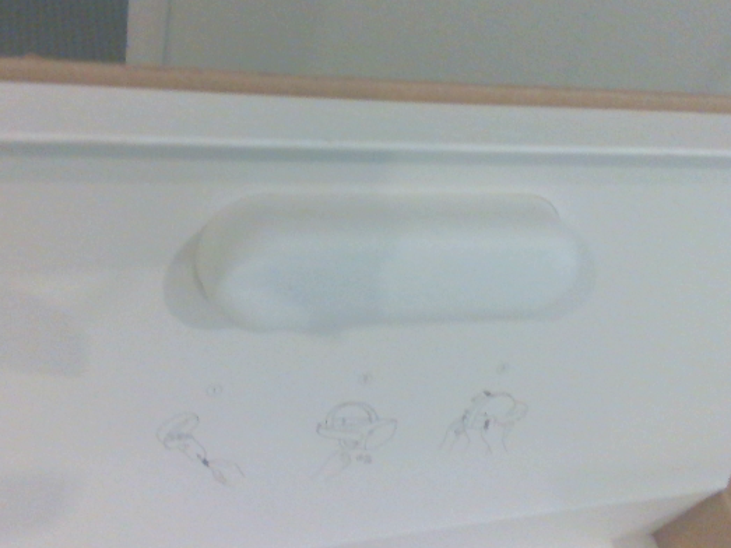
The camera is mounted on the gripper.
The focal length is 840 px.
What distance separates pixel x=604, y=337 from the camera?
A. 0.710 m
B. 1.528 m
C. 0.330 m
C.
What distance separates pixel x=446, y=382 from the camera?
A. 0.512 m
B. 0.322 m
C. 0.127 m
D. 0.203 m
B.
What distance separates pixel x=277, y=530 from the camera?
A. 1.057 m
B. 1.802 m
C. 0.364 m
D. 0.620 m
C.
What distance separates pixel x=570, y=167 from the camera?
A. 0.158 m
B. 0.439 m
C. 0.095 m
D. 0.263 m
D.
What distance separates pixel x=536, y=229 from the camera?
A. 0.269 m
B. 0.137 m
A.
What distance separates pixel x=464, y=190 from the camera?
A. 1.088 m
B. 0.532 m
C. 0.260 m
C.
